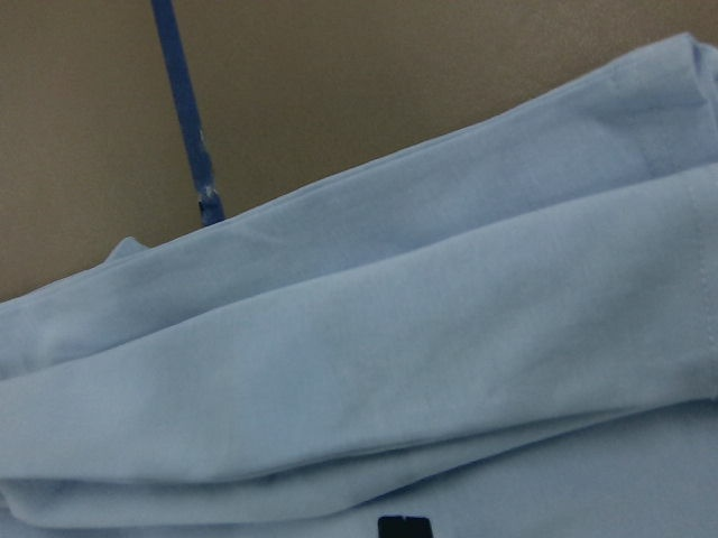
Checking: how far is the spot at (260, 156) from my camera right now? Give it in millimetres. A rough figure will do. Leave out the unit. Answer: 209
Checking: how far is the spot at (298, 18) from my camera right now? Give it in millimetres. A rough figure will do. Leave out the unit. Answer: 210
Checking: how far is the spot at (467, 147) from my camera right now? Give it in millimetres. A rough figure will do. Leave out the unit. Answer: 184
